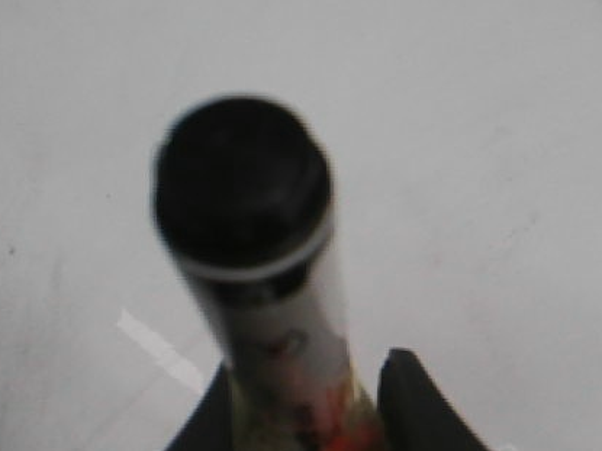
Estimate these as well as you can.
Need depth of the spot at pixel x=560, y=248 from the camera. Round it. 21 centimeters
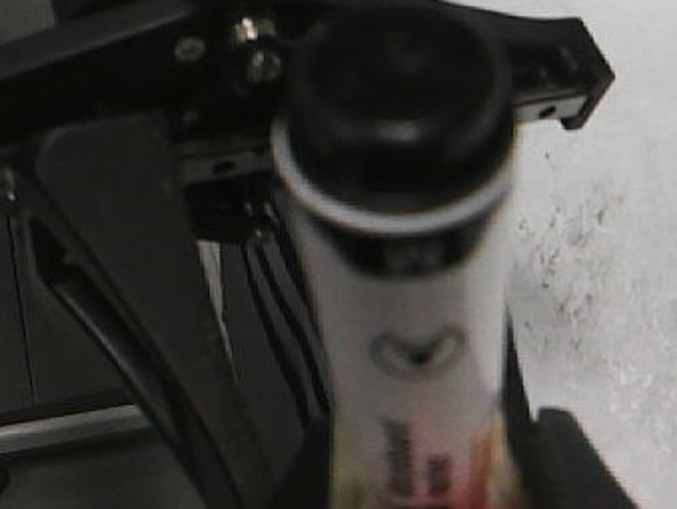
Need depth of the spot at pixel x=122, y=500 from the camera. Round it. 133 centimeters
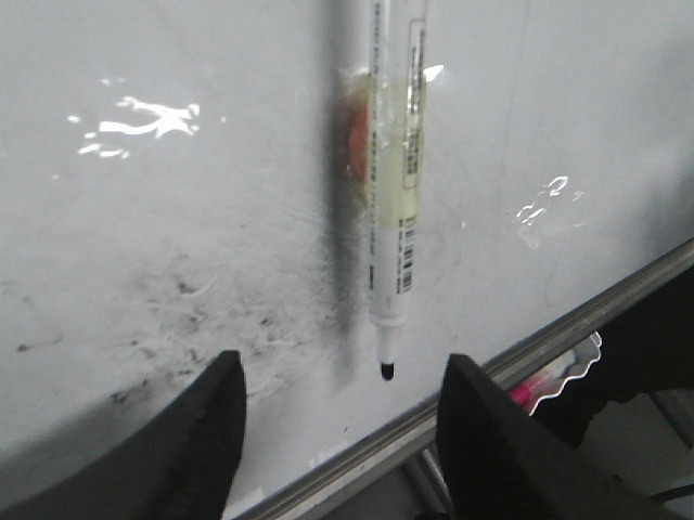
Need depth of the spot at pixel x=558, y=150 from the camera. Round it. 24 centimeters
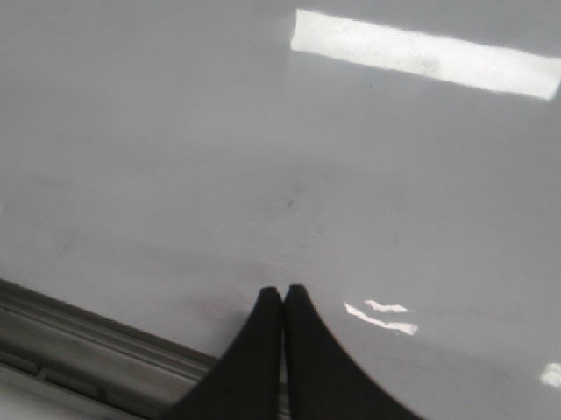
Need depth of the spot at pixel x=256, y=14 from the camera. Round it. 18 centimeters
